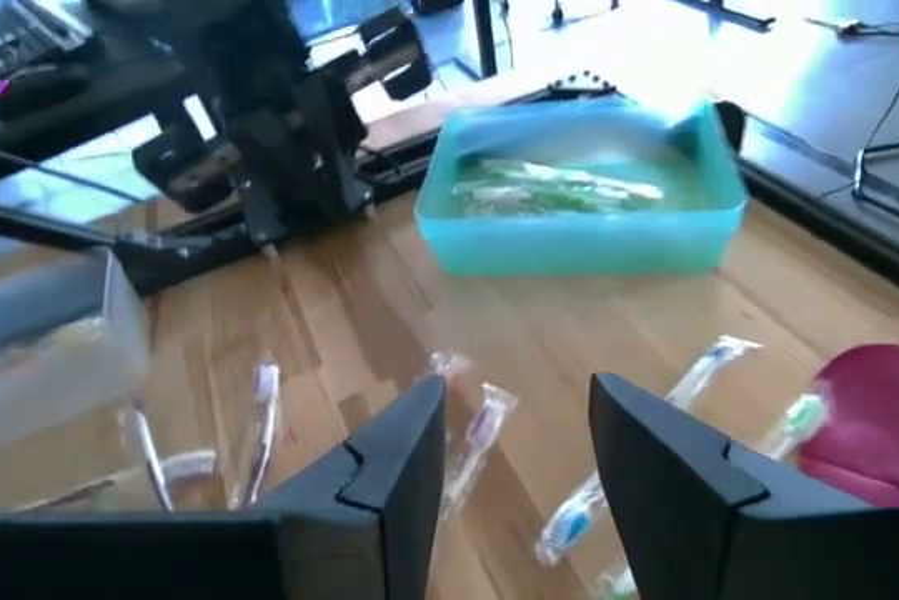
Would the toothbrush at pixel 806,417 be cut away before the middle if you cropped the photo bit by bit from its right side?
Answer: yes
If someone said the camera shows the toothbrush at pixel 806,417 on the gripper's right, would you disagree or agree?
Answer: agree
